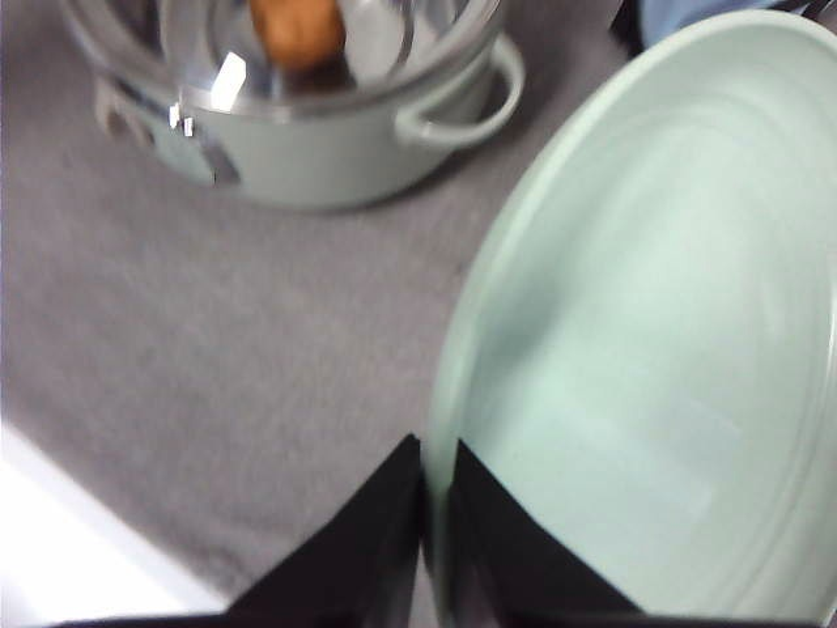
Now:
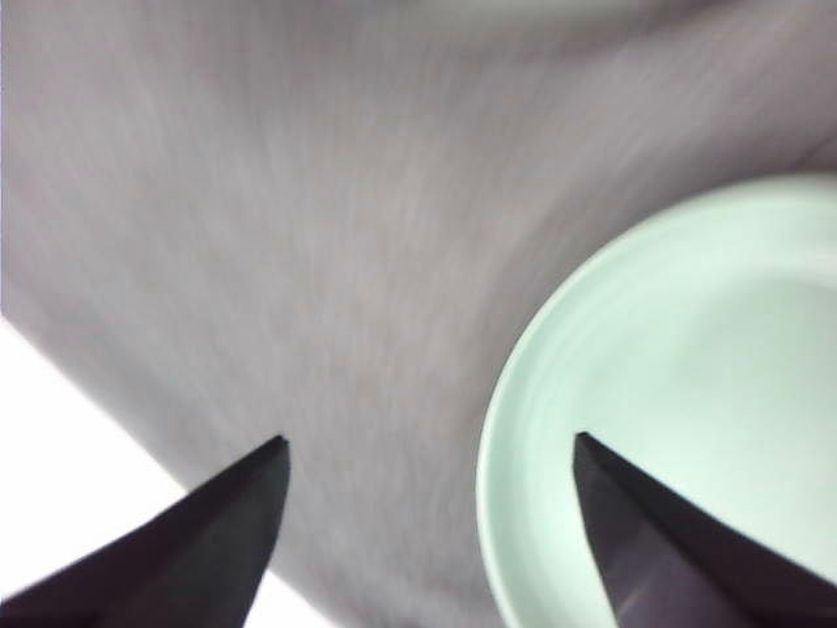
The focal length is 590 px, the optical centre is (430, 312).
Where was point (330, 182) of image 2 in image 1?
[185, 270]
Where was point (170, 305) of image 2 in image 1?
[65, 345]
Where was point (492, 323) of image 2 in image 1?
[283, 357]
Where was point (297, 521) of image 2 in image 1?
[146, 488]
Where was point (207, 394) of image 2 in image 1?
[87, 405]
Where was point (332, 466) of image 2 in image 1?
[174, 450]
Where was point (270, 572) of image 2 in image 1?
[124, 525]
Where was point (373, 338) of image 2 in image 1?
[207, 366]
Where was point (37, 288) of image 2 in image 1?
out of view
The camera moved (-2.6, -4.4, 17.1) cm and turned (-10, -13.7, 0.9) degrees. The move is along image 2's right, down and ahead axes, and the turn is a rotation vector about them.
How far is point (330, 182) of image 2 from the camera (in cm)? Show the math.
Match in image 1: (185, 270)
Lens distortion: small
Without the rotation = (185, 270) rotated by (10, 13.7, -0.9) degrees = (333, 173)
Shift in y = 173 − 182 = -9 px, too small to triangulate
Estimated depth ≈ 24.4 cm
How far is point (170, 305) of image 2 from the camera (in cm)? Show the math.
Match in image 1: (65, 345)
Lens distortion: small
Without the rotation = (65, 345) rotated by (10, 13.7, -0.9) degrees = (237, 247)
Shift in x = 237 − 170 = 67 px
Pixels from centre = 237 − 430 = -193 px
Depth = (focal length × move right − pixels from centre × move ahead) ÷ shift = (590 × (-2.6) − (-193) × 17.1) ÷ 67 = (-1534 − (-3300.3)) ÷ 67 = 1766.3 ÷ 67 = 26.4 cm
